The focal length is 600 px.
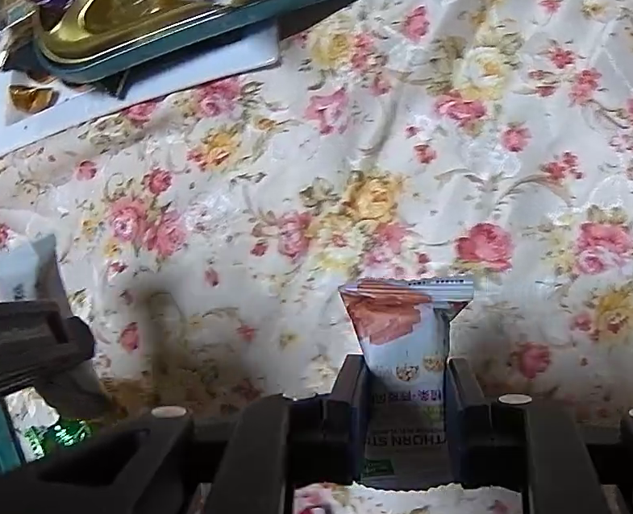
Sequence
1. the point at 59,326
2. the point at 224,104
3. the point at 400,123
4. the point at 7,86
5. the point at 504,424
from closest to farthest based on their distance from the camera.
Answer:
the point at 504,424, the point at 59,326, the point at 400,123, the point at 224,104, the point at 7,86

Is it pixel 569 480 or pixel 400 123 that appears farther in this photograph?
pixel 400 123

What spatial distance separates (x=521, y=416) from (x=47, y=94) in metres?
0.369

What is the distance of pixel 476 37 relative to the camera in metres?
0.275

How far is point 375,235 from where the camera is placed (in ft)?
0.934

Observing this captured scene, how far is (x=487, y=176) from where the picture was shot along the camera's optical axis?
0.265m

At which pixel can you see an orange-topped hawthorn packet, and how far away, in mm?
(406, 333), 128 mm

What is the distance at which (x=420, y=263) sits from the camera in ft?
0.897

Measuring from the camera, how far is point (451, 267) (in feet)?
0.882

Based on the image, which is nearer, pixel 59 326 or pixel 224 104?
pixel 59 326

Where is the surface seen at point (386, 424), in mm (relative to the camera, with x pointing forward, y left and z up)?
(129, -15, -37)

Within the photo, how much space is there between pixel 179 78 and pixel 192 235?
0.287 ft

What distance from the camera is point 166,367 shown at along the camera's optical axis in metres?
0.312

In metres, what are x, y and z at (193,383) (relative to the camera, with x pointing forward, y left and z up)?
(0.306, 0.066, -0.066)

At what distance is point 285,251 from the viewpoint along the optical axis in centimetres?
29.9

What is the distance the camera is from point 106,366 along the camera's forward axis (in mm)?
326

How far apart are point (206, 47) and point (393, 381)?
24.9cm

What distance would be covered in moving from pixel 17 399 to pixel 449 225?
289 millimetres
